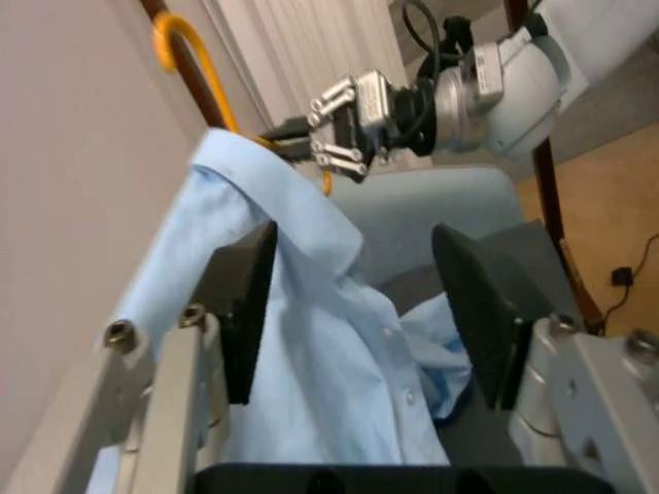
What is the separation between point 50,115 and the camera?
2.135 feet

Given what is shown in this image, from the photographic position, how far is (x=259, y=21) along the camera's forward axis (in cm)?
113.7

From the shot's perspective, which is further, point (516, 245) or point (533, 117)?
point (516, 245)

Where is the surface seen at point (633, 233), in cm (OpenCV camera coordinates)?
(95.6, -4.4, 104.0)

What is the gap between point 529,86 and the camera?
34.8 cm

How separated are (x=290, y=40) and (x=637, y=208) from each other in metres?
1.225

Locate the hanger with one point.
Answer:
(209, 75)

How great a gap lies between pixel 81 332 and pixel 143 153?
36.1 cm

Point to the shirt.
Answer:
(308, 360)

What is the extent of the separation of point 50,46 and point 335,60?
2.637ft

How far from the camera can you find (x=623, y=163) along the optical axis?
1220mm

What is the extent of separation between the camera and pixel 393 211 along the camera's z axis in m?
0.737

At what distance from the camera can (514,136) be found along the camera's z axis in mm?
368

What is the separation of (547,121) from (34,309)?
79.0 centimetres

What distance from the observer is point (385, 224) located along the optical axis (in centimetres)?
75.2

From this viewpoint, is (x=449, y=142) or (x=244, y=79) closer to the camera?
(x=449, y=142)

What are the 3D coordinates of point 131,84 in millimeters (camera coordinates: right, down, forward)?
(-496, -316, 836)

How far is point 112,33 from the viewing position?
815mm
